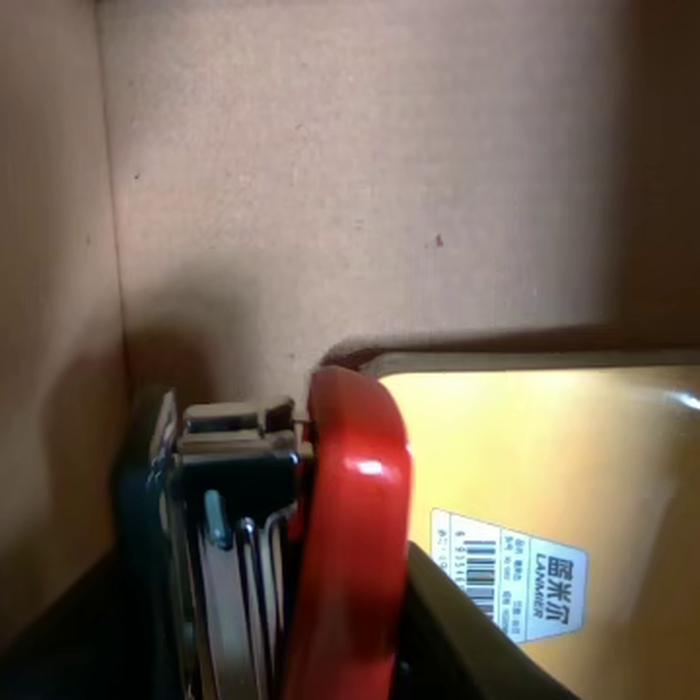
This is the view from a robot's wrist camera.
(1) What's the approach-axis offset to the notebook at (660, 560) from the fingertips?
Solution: 0.4 in
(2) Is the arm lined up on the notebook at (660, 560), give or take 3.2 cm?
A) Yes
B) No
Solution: B) No
